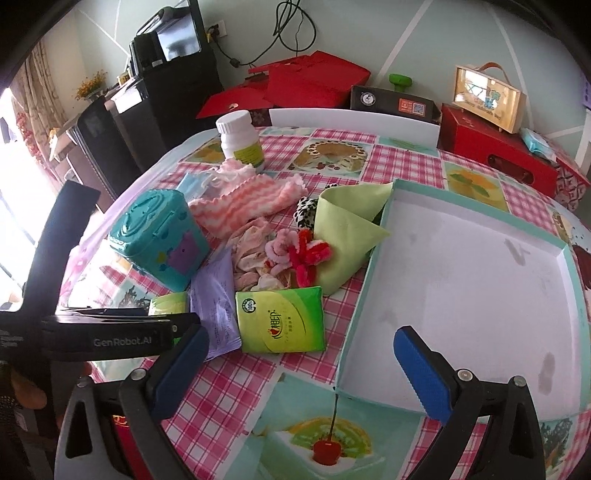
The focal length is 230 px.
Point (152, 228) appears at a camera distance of 163 millimeters.
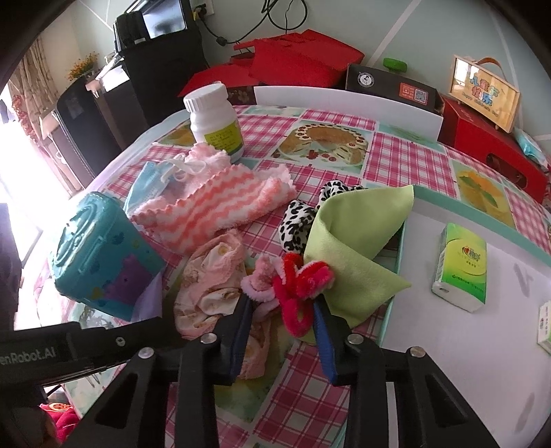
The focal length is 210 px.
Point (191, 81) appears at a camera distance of 493 millimeters.
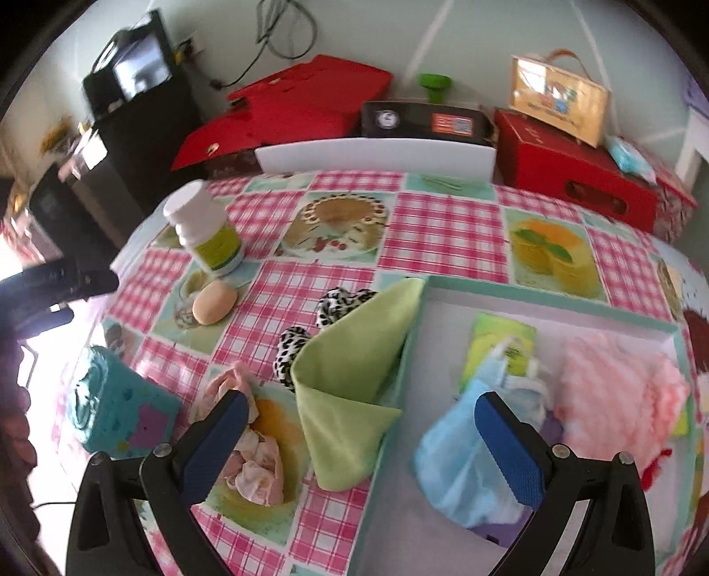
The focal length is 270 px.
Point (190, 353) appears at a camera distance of 227 millimeters.
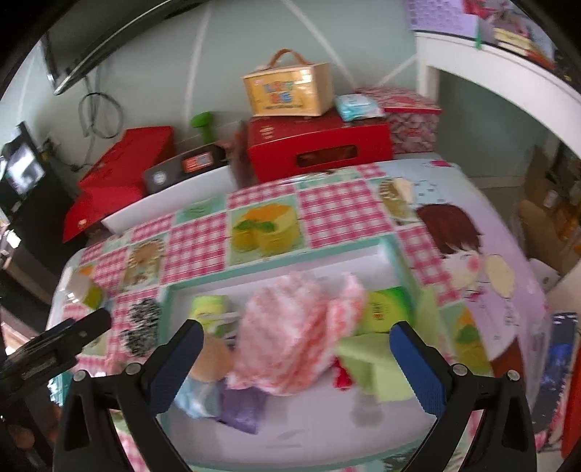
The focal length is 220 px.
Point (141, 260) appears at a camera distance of 356 millimeters.
